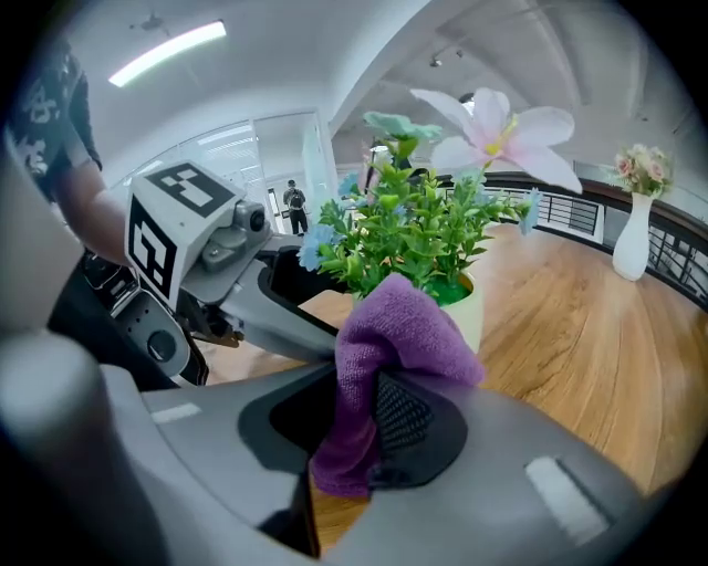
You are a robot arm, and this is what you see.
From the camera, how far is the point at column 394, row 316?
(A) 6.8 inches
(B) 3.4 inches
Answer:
(B)
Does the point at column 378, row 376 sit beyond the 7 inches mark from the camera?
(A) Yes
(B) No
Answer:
(B)
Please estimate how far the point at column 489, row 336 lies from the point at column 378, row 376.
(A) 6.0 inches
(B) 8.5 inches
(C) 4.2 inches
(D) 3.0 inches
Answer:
(A)
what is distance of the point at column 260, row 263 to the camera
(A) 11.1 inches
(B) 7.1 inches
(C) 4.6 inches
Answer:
(C)
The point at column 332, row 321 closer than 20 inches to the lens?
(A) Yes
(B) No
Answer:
(A)
